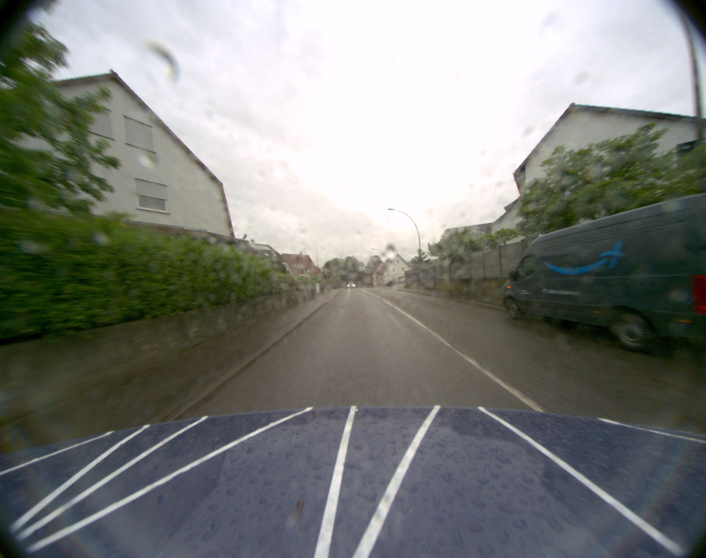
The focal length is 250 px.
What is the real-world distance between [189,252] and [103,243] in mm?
1987

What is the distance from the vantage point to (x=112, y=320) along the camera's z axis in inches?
151

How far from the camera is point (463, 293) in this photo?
1884 centimetres

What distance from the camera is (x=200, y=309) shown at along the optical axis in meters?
6.05

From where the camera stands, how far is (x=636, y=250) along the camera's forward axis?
438 cm

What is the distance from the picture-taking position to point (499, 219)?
2234 cm

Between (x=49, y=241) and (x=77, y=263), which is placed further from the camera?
(x=77, y=263)

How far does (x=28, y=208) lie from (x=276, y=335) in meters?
5.26

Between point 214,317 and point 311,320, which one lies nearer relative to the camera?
point 214,317

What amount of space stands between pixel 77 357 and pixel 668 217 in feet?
30.0

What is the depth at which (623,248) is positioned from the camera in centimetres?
463

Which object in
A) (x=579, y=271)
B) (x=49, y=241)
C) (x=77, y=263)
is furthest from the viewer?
(x=579, y=271)

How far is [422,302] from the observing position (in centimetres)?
1628

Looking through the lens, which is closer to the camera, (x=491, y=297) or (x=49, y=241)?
(x=49, y=241)

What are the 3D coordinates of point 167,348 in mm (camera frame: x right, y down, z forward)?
(-3786, 1361, 5029)

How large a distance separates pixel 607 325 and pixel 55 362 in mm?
9240

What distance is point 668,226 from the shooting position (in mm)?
3964

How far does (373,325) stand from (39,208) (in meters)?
7.79

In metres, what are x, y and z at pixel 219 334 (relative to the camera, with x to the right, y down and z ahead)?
(-3.77, 1.45, 6.91)

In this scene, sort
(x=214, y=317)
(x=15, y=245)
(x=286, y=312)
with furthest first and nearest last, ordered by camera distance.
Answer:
(x=286, y=312), (x=214, y=317), (x=15, y=245)

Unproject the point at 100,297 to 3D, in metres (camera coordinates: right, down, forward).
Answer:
(-3.79, 0.24, 3.71)

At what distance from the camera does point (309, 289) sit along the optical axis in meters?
21.2

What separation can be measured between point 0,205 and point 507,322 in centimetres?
1135
